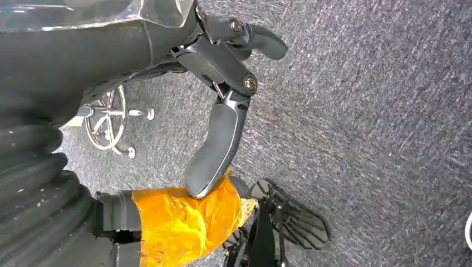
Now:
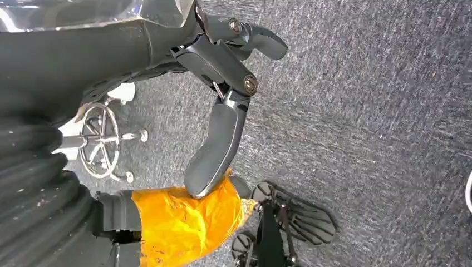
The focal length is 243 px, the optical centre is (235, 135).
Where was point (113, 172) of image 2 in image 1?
[115, 146]
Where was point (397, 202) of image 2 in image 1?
[394, 222]
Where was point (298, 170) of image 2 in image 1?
[299, 173]
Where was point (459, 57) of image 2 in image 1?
out of view
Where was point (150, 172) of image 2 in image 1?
[152, 151]
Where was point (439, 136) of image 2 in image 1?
[450, 164]
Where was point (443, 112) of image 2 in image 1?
[459, 140]
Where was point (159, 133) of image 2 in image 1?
[166, 114]
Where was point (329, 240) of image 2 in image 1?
[319, 246]
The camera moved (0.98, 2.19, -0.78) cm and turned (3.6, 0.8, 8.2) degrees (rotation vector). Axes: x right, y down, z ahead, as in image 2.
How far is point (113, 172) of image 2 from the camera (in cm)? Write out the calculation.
In image 1: (115, 146)
Lens distortion: small
With the camera's turn undone = (115, 146) rotated by (-3.6, -0.8, -8.2) degrees = (114, 179)
Disparity in y = 179 − 172 = 7 px, too small to triangulate
Depth ≈ 101.8 cm
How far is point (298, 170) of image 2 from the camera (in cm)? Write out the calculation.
In image 1: (299, 173)
Lens distortion: small
With the camera's turn undone = (299, 173) rotated by (-3.6, -0.8, -8.2) degrees = (302, 179)
Disparity in y = 179 − 170 = 9 px, too small to triangulate
Depth ≈ 58.5 cm
